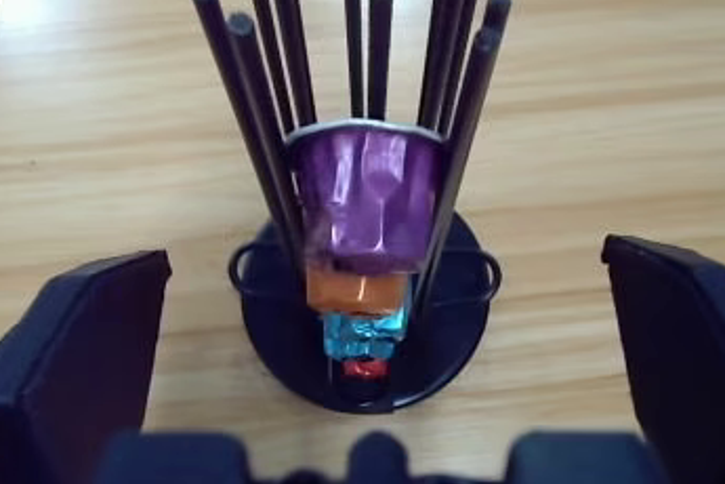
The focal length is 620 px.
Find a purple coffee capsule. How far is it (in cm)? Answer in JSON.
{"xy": [368, 173], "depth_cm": 11.6}
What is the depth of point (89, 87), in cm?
31.4
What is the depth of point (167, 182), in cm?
30.0
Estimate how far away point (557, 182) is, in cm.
30.6
